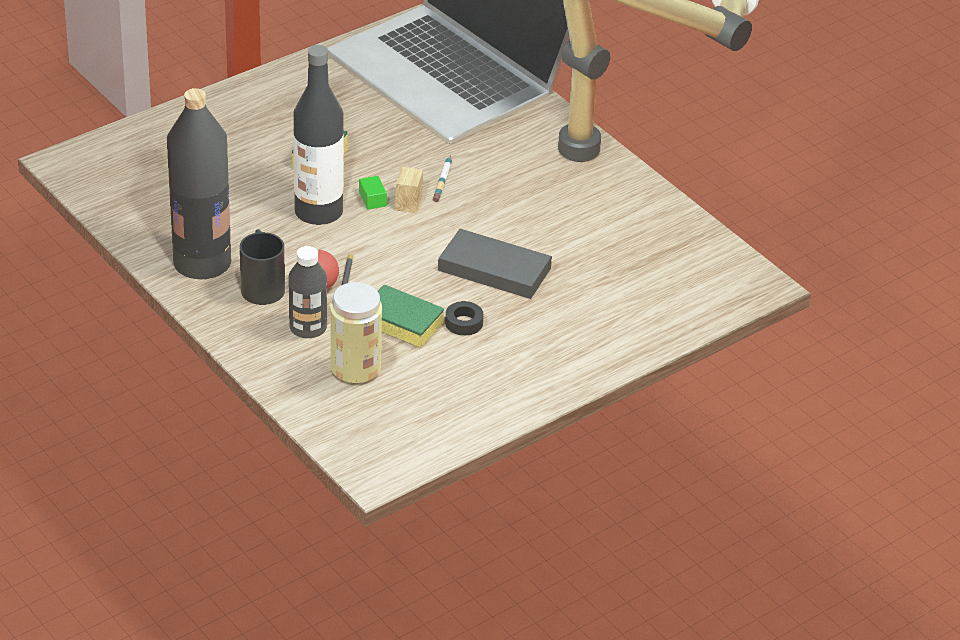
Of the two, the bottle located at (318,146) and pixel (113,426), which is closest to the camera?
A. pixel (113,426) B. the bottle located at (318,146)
B
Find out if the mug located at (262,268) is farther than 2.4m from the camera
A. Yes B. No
A
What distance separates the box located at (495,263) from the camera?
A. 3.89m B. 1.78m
A
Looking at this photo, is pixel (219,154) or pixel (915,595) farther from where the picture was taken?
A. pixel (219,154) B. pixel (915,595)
B
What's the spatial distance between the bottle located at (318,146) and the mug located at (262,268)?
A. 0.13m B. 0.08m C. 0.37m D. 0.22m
D
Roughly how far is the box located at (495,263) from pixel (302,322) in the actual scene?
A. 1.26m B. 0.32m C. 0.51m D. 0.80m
B
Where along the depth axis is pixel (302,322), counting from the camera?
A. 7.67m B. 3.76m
B
